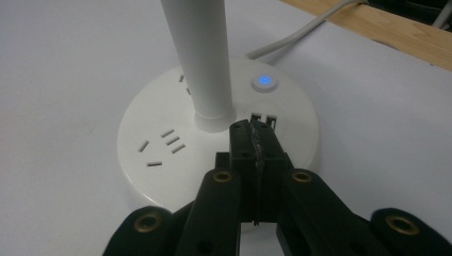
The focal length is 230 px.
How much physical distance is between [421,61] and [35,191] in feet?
1.011

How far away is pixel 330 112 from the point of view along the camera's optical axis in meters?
0.169

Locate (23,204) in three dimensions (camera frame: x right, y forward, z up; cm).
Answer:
(-12.4, 14.1, -4.7)

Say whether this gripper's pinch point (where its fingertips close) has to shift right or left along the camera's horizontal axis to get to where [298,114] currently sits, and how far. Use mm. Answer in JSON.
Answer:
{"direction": "right", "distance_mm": 32}

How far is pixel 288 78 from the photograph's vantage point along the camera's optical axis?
149mm

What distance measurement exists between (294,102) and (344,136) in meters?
0.049

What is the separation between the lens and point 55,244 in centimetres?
12.5

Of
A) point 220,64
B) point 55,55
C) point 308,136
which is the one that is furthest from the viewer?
point 55,55

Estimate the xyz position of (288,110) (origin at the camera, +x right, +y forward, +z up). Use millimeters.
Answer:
(36, 133, 10)

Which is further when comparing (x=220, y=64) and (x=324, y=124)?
(x=324, y=124)

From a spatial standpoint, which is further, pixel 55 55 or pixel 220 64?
pixel 55 55

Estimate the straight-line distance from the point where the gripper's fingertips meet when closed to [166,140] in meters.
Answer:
0.043

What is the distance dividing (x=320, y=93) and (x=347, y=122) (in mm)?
32

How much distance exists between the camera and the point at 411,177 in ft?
0.449

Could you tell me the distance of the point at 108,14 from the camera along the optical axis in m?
0.288

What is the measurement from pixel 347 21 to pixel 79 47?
30.6cm

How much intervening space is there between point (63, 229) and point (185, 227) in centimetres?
11.8

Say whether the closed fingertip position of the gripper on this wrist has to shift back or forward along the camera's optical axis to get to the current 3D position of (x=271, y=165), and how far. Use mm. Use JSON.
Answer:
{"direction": "back", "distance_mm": 37}

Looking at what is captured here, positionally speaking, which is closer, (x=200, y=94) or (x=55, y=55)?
(x=200, y=94)

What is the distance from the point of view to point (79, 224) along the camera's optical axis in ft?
0.430

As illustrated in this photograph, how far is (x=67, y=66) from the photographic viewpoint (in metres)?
0.226

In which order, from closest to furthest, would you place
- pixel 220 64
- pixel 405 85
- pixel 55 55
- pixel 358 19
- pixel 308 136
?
pixel 220 64 → pixel 308 136 → pixel 405 85 → pixel 55 55 → pixel 358 19

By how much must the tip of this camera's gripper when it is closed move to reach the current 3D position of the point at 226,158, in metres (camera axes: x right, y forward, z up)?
(-0.008, -0.021, -0.005)

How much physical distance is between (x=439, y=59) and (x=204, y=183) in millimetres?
274

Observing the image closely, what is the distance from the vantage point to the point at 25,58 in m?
0.242

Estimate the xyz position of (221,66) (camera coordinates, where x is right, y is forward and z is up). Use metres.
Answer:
(-0.002, 0.098, 0.026)

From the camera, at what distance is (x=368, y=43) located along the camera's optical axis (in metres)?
0.216
